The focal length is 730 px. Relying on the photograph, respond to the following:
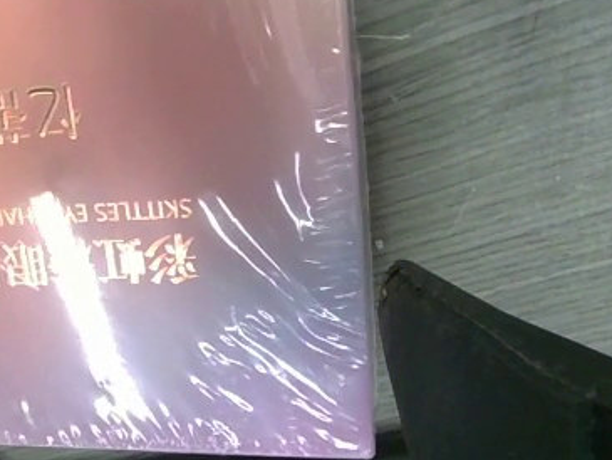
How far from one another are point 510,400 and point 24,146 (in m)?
0.14

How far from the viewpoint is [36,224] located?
189mm

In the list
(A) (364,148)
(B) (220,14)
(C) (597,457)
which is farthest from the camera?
(A) (364,148)

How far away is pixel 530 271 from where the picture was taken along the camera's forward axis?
19.6 centimetres

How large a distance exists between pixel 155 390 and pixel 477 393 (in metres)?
0.12

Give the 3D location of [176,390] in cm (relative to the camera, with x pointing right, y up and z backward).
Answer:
(-3.6, -4.4, -20.1)

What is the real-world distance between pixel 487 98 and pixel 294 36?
0.05 meters

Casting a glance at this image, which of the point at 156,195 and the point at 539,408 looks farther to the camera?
the point at 156,195

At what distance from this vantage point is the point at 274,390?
0.650ft

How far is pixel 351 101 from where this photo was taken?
17.3cm

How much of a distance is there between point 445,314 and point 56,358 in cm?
12.5

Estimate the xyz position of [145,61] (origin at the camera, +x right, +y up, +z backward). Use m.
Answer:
(-0.039, 0.041, -0.173)

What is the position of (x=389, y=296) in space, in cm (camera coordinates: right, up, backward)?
(1.6, -1.3, -15.0)

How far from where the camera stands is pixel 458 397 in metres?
0.12

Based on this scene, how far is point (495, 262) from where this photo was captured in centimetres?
19.6

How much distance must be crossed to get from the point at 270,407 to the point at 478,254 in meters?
0.07

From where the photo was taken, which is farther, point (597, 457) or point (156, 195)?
point (156, 195)

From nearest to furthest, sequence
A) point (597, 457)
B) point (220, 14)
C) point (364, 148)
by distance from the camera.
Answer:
point (597, 457) < point (220, 14) < point (364, 148)

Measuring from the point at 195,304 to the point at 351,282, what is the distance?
4.1 centimetres

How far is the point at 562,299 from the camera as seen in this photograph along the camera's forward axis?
19.8cm

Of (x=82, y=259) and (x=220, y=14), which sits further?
(x=82, y=259)

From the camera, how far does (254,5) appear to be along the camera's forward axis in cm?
16.5

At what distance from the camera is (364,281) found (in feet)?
0.62
